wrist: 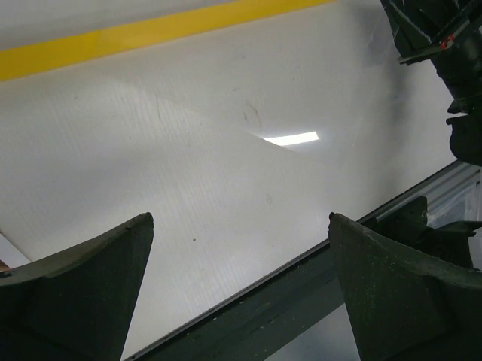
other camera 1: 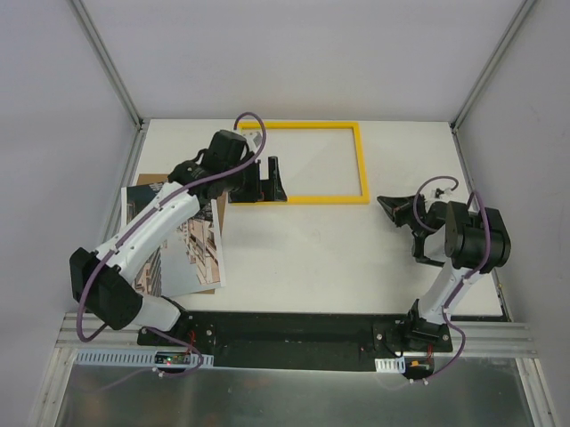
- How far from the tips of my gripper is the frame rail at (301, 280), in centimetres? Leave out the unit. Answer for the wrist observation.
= 36.5
